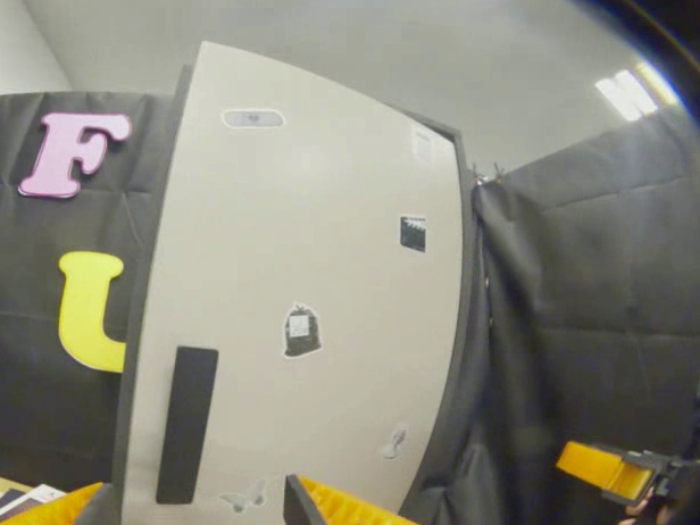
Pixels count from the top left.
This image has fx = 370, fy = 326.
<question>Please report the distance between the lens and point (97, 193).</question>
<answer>0.794 meters</answer>
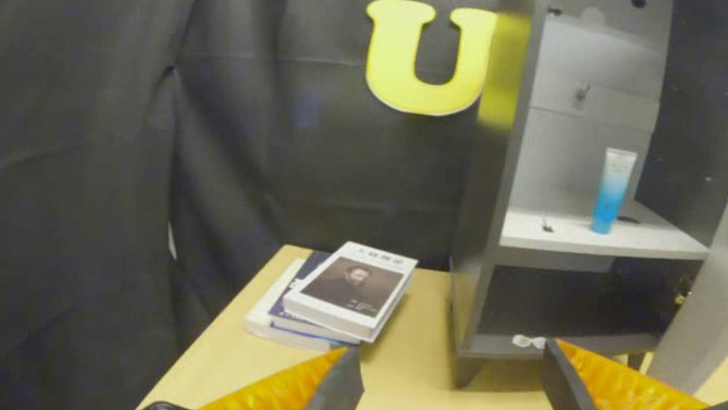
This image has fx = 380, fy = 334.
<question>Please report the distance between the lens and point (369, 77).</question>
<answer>0.874 meters</answer>
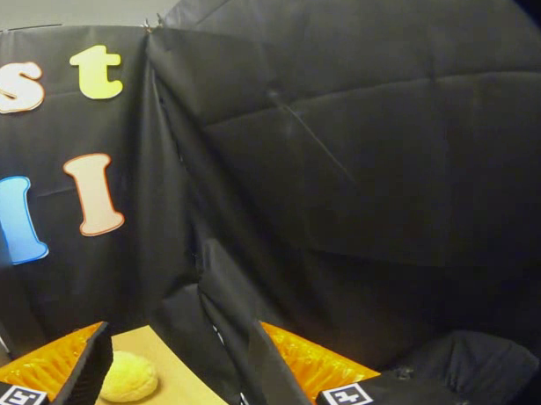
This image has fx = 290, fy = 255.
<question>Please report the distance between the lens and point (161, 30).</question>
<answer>0.727 meters</answer>
